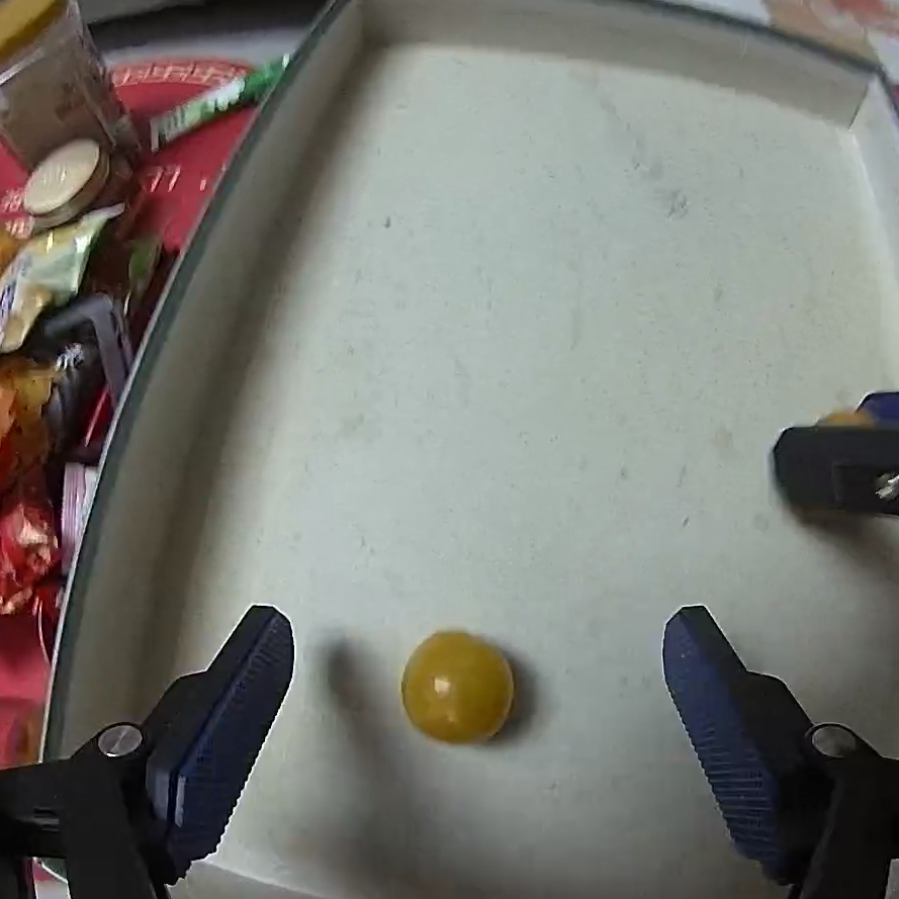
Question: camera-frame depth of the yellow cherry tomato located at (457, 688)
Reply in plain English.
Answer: From where the picture was taken, the yellow cherry tomato located at (457, 688) is about 0.117 metres away.

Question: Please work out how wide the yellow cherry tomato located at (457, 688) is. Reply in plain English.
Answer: The estimated width of the yellow cherry tomato located at (457, 688) is 0.023 metres.

